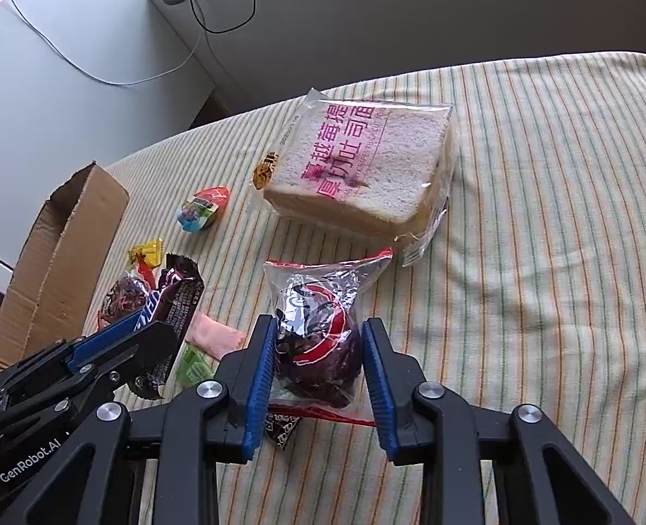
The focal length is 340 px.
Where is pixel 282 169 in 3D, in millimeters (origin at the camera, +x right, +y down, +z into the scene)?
(-24, -56, 194)

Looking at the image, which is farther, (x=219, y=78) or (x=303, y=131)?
(x=219, y=78)

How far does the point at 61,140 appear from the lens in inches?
15.72

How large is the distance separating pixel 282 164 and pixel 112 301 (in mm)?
165

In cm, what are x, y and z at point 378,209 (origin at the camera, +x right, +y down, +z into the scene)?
(2.7, -2.6, 16.1)

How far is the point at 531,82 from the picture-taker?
18.8 cm

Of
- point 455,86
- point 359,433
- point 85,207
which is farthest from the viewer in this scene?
point 85,207

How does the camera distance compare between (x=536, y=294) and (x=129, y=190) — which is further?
(x=129, y=190)

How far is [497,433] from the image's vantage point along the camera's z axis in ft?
0.21

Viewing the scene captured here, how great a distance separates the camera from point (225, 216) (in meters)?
0.25

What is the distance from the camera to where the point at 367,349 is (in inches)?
4.17

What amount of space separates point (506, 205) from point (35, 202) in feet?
1.92

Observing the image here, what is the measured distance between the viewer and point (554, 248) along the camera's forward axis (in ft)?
0.46

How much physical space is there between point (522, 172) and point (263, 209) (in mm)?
176

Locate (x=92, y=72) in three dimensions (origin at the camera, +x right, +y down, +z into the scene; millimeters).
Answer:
(-418, -337, 427)

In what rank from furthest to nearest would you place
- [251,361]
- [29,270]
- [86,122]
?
[86,122]
[29,270]
[251,361]

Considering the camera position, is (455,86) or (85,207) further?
(85,207)

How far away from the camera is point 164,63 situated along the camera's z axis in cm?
57.3

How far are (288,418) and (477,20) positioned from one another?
65.9 cm

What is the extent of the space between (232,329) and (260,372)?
0.11m

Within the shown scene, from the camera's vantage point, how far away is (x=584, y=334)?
4.50 inches

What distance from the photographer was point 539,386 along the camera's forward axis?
0.378ft

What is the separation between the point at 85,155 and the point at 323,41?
500 millimetres
